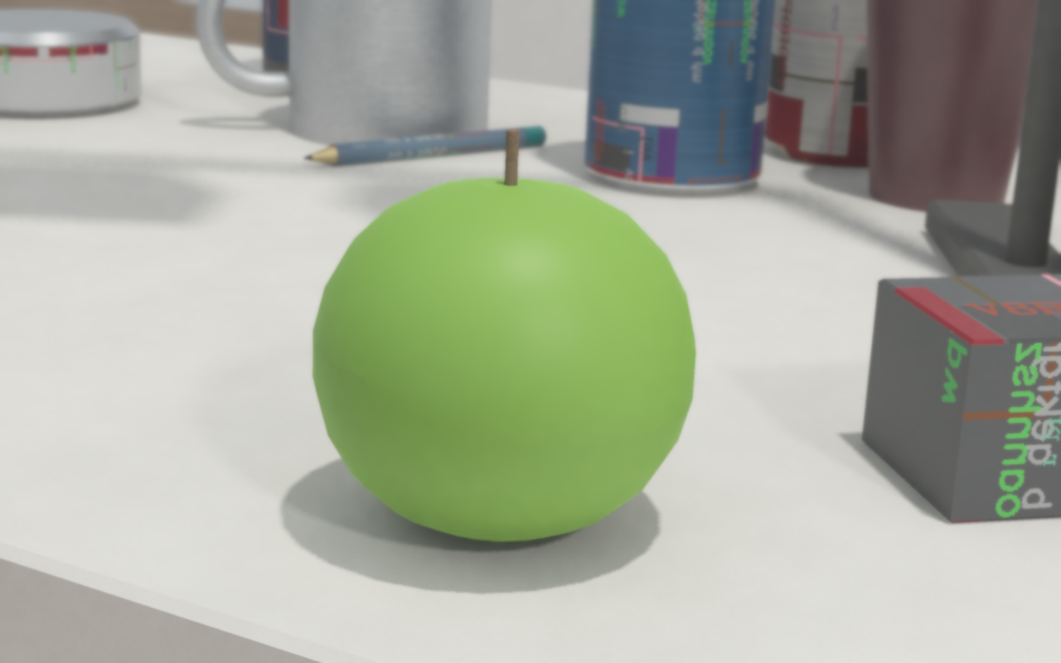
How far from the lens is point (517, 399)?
29.5cm

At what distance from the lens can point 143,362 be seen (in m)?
0.423

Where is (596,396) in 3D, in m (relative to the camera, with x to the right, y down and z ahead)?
(0.011, 0.011, 0.299)

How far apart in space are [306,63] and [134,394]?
30.4 centimetres

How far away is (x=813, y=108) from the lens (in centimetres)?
67.3

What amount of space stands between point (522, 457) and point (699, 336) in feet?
0.560

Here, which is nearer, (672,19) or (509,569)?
(509,569)

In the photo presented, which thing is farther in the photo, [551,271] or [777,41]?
[777,41]

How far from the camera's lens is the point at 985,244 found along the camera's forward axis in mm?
522

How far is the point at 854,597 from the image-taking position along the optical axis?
0.314 metres

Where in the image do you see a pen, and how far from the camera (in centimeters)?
[425,146], 66.2 centimeters

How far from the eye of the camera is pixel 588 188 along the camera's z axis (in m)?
0.628

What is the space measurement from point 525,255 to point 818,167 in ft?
1.309

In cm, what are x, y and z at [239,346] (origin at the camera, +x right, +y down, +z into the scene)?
(-7.4, 0.4, 43.8)

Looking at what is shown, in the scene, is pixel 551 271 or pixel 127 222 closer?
pixel 551 271

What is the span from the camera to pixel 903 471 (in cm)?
36.8

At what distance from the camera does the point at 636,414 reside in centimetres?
30.5

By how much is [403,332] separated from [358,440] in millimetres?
24
